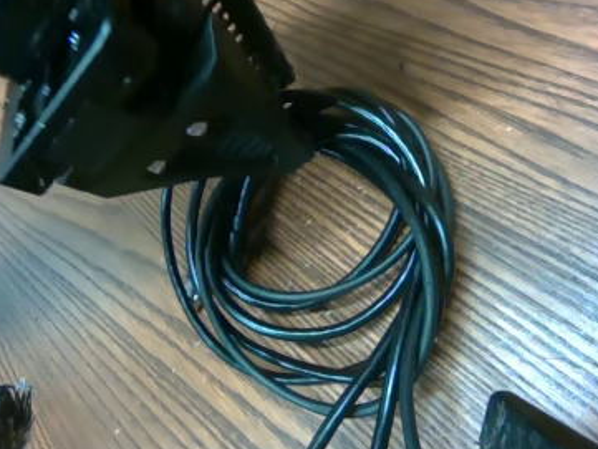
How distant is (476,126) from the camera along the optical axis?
0.648ft

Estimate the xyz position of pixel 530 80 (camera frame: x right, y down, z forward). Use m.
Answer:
(0.080, -0.050, 0.191)

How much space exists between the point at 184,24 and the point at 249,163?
6.2 centimetres

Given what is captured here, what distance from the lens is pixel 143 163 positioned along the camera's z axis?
0.159 m

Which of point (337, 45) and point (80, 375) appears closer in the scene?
point (337, 45)

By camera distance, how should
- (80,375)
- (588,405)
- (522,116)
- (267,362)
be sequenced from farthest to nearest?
(80,375), (267,362), (522,116), (588,405)

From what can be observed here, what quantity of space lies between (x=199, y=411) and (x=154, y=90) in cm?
14.7

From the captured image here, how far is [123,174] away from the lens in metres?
0.160

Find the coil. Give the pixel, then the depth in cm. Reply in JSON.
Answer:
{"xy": [315, 274], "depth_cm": 21.7}

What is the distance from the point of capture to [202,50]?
137mm

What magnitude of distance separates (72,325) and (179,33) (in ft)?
0.698

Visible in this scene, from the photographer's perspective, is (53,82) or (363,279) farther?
(363,279)

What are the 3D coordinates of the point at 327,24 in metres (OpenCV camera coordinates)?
(0.013, -0.093, 0.250)

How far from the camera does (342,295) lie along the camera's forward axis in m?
0.201

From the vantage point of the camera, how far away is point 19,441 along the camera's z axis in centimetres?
8.6

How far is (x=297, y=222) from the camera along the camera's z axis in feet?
0.750

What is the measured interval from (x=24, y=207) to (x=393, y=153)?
274 mm

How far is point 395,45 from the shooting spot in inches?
8.92
